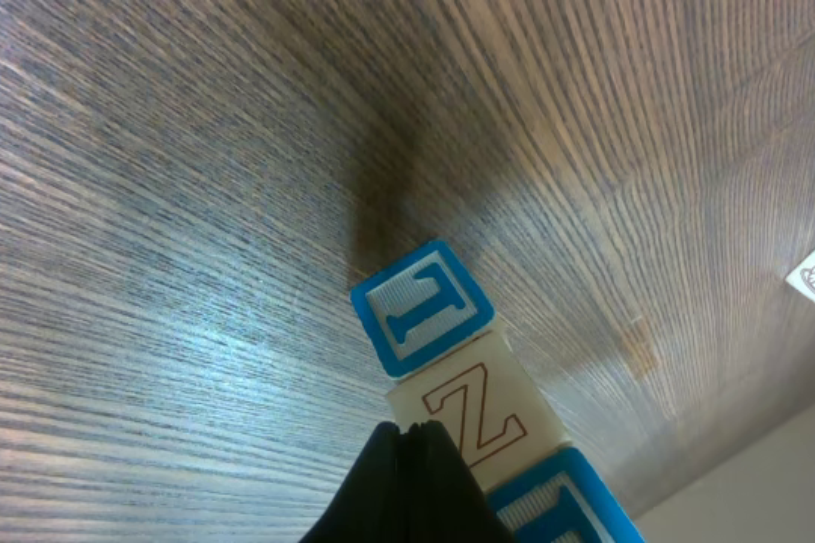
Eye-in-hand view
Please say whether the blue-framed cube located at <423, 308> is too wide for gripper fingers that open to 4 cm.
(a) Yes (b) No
b
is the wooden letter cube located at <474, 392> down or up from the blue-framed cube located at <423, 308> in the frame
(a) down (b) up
a
